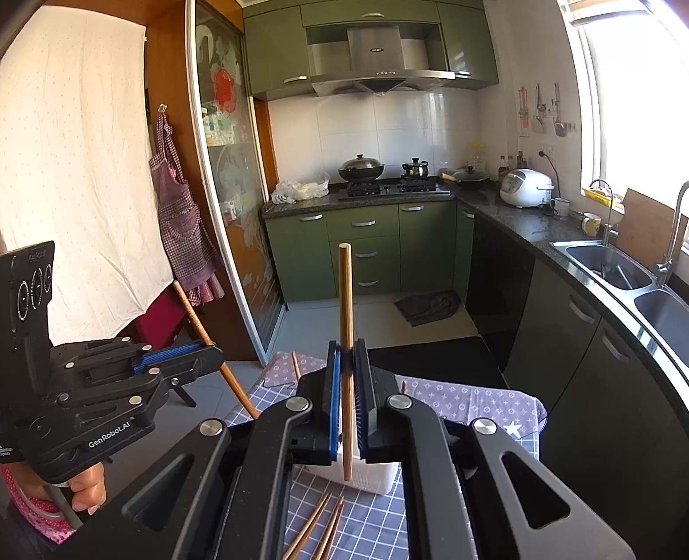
### what is distance of point x=216, y=364 to the camera
about 15.7 cm

### I'd like the distance from the camera to point x=166, y=359.
about 13.6 cm

### In this picture, how far from the camera is point x=221, y=306?
about 141.6 cm

### Between point x=422, y=70 and point x=124, y=251, what's closest to the camera?
point x=124, y=251

